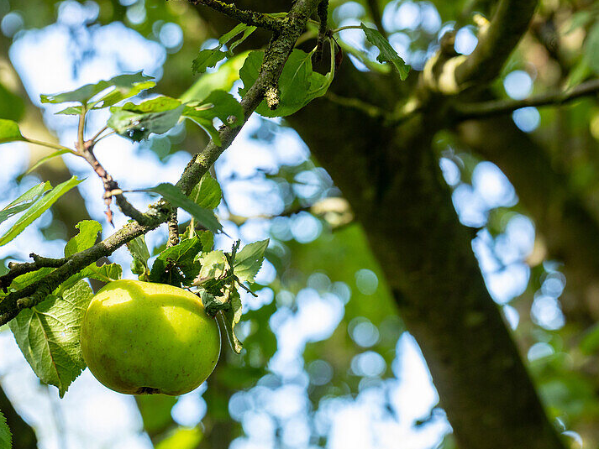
3 cm of clearance, enough for the green apple seen at column 149, row 339?

no

Confirm or deny: the leaf with holes seen at column 54, row 336 is wider than 2 cm.

yes

Tell me the distance between the camera and the green apple seen at column 149, row 339. Use centimeters. Tell me briefly.

It's 45.5 cm away.

